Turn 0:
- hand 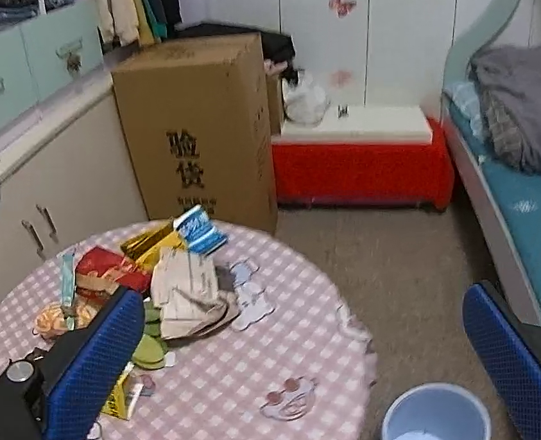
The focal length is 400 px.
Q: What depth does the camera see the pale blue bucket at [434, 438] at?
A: roughly 901 millimetres
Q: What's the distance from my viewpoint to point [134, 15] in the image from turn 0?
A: roughly 1215 millimetres
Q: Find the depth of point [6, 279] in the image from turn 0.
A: roughly 800 millimetres
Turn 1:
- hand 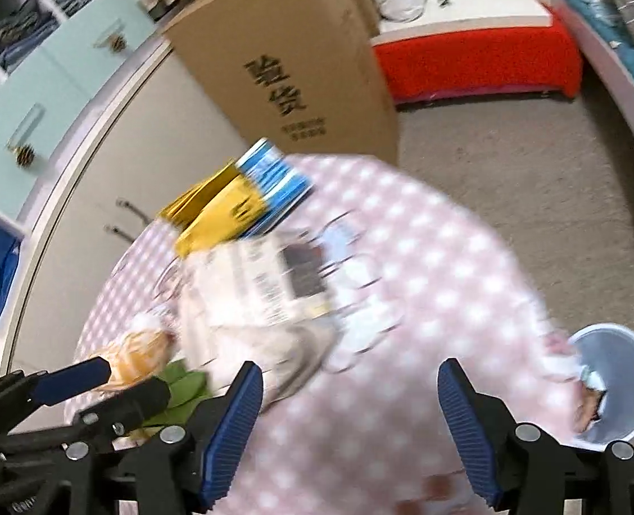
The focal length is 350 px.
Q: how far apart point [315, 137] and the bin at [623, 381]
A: roughly 1114 millimetres
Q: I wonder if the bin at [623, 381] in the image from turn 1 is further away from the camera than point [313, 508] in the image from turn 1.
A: yes
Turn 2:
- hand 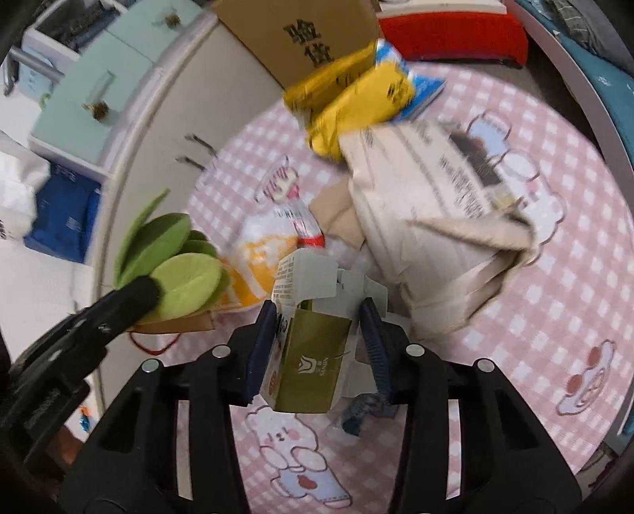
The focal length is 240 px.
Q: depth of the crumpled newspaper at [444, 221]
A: roughly 124 millimetres
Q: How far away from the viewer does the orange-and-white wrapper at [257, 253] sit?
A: roughly 177 millimetres
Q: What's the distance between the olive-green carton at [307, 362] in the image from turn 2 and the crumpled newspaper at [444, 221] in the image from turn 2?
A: roughly 102 millimetres
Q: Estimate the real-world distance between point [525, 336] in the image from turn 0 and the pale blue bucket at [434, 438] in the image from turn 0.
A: roughly 1073 millimetres
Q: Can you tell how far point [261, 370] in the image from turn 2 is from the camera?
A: roughly 77 millimetres
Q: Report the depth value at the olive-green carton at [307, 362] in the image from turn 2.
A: roughly 99 millimetres
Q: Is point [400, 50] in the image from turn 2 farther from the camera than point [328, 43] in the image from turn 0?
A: no
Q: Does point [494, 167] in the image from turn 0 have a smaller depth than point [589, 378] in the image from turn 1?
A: no
